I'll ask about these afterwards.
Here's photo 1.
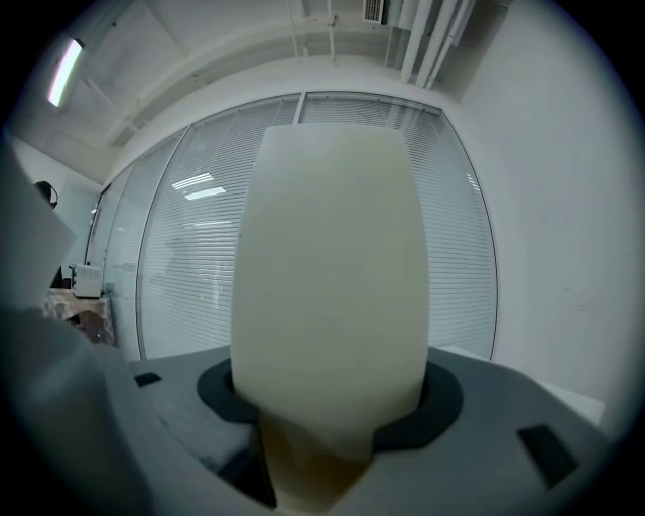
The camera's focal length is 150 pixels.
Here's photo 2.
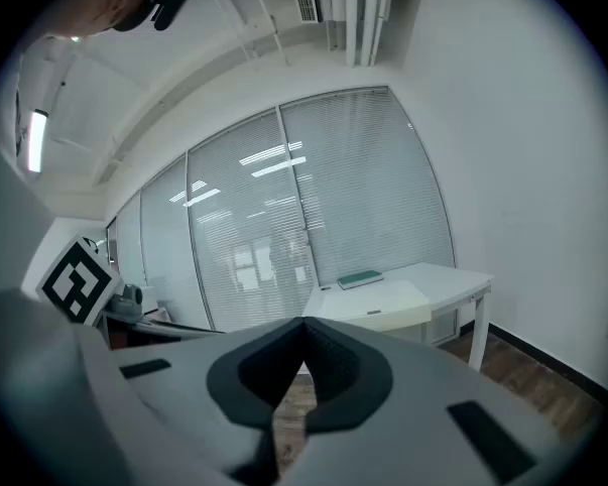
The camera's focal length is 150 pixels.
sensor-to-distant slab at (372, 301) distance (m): 0.449
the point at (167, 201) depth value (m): 1.409
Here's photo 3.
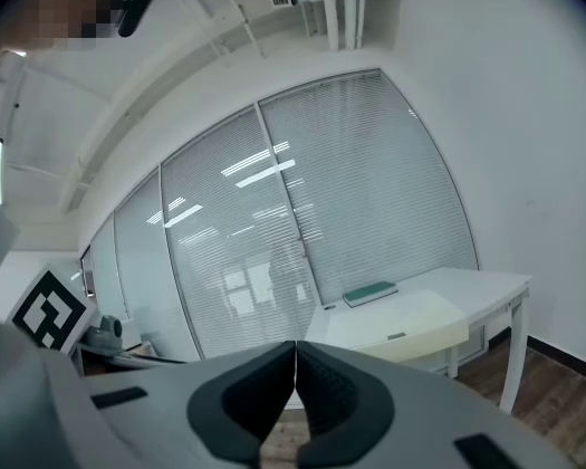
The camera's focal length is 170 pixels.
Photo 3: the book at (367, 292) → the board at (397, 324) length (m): 0.475
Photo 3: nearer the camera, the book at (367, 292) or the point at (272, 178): book at (367, 292)
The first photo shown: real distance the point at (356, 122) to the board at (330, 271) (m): 1.065
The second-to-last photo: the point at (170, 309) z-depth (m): 1.425
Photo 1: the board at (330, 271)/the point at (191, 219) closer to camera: board at (330, 271)
